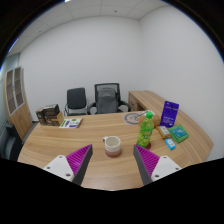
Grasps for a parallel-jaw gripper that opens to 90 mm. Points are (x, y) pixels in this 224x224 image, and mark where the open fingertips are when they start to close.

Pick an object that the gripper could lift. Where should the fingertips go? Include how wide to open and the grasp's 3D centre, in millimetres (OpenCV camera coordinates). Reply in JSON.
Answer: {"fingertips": [[103, 146], [122, 145]], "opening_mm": 90, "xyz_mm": [2, 163, 390]}

